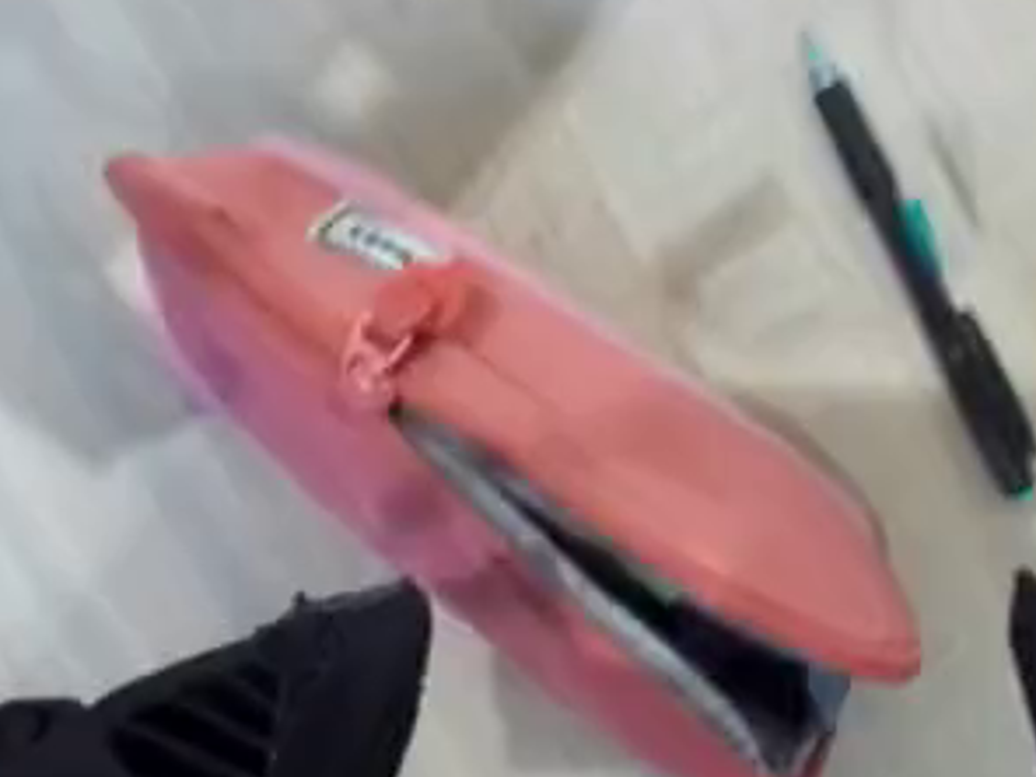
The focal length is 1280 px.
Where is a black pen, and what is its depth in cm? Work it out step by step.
Position in the image: (988, 404)
Opposite edges: (806, 40), (1030, 487)
Size in the image = sqrt((1030 - 806)^2 + (487 - 40)^2) = 500 px
Actual size ≈ 14.3 cm
Distance from the camera = focal length * actual size / size in the image = 1280 * 14.3 / 500 = 36.6 cm
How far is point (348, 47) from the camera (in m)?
0.36
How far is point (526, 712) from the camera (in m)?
0.39
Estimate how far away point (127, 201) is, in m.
0.30
